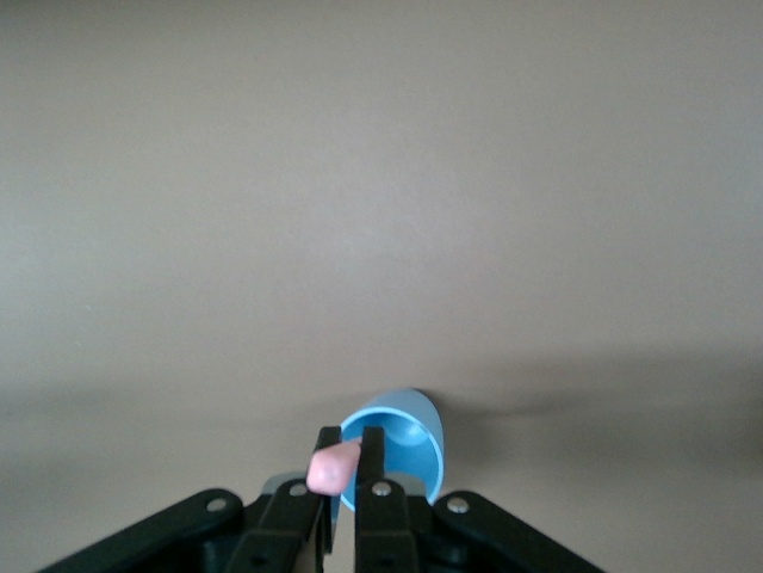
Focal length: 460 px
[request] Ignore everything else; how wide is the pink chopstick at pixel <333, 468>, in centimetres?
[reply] 1.3 cm.
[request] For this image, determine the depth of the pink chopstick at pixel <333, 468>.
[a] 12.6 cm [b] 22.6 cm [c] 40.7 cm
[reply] a
